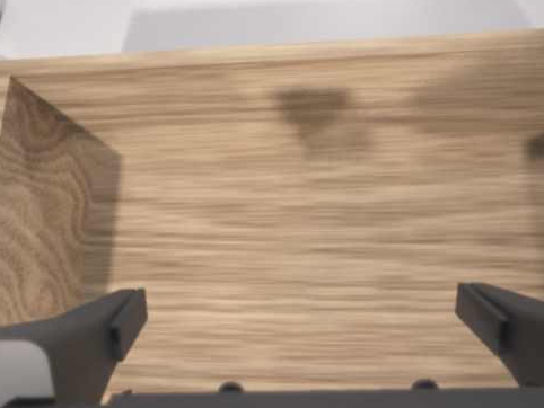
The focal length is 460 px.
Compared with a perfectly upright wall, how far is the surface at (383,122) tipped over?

approx. 0 degrees

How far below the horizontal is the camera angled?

approx. 69 degrees

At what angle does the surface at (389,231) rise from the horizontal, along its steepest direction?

approx. 0 degrees

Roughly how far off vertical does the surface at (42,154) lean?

approx. 0 degrees

